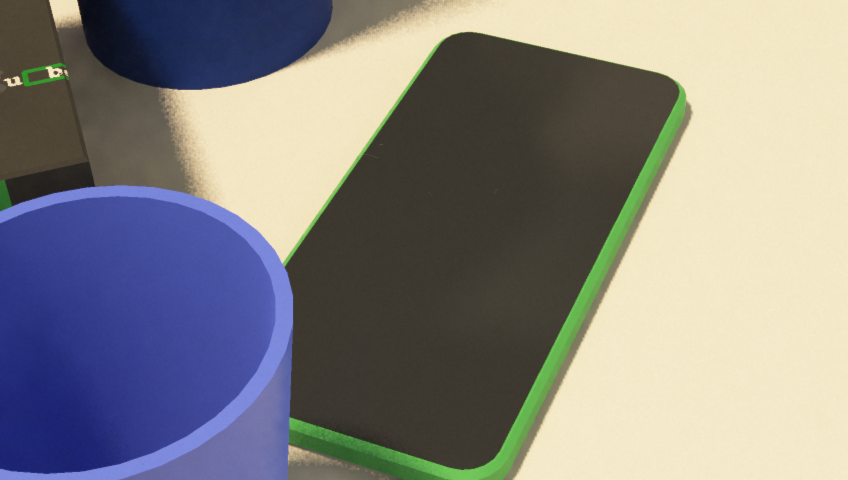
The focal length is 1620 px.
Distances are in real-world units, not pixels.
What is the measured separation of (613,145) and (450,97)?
4.9 cm

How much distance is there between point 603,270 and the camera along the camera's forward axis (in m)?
0.40

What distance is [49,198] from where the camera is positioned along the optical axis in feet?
0.98

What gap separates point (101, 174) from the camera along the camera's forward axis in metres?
0.44

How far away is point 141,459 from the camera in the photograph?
252 millimetres

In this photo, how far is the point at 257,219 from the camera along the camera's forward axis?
1.398 feet

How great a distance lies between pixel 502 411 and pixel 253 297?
0.09 meters

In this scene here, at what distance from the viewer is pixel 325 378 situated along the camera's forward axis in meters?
0.37

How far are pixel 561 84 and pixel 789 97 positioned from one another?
0.07 metres

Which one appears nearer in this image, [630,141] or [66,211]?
[66,211]

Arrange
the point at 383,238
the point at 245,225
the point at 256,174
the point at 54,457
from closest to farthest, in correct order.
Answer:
the point at 245,225
the point at 54,457
the point at 383,238
the point at 256,174

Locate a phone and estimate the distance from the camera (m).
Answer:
(468, 254), 0.402 m

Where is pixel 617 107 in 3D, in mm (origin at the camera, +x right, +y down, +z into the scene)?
(53, -36, 442)

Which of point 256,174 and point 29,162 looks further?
point 256,174

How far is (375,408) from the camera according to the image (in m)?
0.37

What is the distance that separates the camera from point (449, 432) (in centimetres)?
36.0

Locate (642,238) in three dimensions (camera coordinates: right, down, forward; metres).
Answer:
(0.056, 0.000, 0.416)

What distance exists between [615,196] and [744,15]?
101 millimetres
